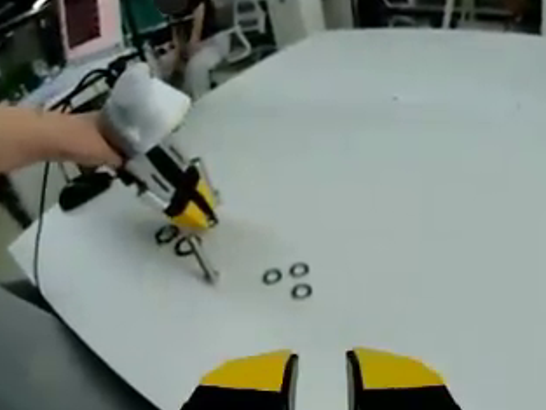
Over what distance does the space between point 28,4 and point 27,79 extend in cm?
307.9

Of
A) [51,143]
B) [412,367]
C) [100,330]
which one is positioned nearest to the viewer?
[412,367]

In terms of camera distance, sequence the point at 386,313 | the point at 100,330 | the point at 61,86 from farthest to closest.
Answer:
the point at 61,86
the point at 100,330
the point at 386,313

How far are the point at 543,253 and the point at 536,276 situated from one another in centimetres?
3.1

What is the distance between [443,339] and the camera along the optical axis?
0.251m

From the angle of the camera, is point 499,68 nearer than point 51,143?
No

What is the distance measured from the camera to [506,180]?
370 mm

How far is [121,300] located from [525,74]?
0.818 metres

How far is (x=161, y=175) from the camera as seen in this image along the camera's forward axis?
1.290 ft

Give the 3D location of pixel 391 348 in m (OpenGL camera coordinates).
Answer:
(0.090, -0.113, -0.260)

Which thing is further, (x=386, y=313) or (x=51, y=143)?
(x=51, y=143)

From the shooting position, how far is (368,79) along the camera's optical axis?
724 mm

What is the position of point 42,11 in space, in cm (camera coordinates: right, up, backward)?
(-358.9, 282.5, -419.0)

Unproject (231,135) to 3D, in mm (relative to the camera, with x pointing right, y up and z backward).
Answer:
(-77, 125, -655)

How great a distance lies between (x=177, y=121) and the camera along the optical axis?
0.342m

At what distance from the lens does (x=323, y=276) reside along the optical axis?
339 millimetres

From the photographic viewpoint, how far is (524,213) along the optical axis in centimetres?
32.2

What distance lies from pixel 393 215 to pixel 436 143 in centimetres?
16.4

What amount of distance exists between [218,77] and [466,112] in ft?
7.388

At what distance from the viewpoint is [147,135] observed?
1.092 feet

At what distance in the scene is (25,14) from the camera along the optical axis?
4.056m

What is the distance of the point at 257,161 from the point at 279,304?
0.894 ft
